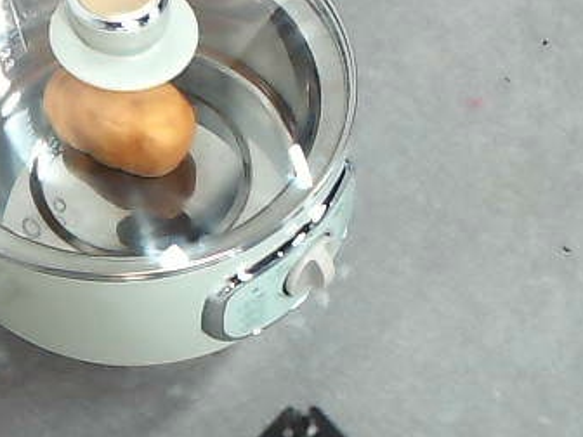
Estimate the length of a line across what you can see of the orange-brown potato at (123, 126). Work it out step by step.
True size ~ 8.6 cm
Endpoints: (48, 117), (192, 135)
Apparent size = sqrt((192 - 48)**2 + (135 - 117)**2) = 145 px
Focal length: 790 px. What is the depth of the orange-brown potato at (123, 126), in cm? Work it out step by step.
Depth = focal length * true size / apparent size = 790 * 8.6 / 145 = 46.9 cm
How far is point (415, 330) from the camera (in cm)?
51.1
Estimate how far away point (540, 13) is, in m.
0.64
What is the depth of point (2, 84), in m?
0.46
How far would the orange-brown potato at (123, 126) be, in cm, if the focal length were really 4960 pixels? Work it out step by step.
Depth = focal length * true size / apparent size = 4960 * 8.6 / 145 = 294.2 cm
